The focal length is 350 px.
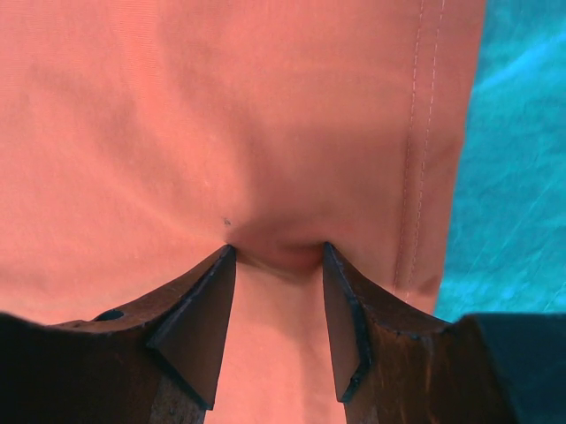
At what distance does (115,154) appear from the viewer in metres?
0.14

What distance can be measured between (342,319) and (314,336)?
86 mm

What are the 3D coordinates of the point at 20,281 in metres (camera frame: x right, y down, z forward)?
(-0.140, 0.037, 0.179)

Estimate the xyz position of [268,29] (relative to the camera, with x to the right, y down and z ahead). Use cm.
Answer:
(-0.7, -5.9, 11.4)

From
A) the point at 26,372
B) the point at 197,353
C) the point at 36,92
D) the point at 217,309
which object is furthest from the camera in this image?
the point at 36,92

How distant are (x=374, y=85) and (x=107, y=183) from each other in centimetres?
11.5

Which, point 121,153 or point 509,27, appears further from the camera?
point 121,153

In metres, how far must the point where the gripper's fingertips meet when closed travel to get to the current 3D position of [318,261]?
0.02

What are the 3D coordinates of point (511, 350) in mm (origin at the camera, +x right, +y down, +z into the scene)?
(20, 13, 31)

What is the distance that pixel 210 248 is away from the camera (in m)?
0.15

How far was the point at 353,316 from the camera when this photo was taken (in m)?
0.08

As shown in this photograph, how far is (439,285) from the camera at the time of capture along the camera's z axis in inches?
5.85

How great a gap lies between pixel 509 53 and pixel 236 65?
0.09 meters

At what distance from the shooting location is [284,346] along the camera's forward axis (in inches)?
6.86

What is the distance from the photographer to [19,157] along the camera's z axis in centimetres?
14.9

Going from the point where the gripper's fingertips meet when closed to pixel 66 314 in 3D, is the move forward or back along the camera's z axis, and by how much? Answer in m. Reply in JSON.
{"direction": "forward", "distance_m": 0.037}

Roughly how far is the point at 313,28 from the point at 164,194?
8.6 cm

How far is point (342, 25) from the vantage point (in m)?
0.11

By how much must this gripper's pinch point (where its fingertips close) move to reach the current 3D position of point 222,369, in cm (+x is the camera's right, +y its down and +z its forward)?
(-3.1, 6.7, 3.7)

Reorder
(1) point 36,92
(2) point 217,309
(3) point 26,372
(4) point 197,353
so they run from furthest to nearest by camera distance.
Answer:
(1) point 36,92, (2) point 217,309, (4) point 197,353, (3) point 26,372

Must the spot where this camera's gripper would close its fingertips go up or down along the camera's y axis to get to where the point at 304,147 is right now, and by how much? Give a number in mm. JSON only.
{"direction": "up", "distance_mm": 42}

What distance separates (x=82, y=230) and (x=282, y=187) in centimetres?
9.9

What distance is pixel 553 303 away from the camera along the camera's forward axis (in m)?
0.15

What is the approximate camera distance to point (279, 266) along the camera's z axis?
0.15m

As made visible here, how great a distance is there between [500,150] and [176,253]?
0.14m

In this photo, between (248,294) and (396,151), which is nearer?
(396,151)
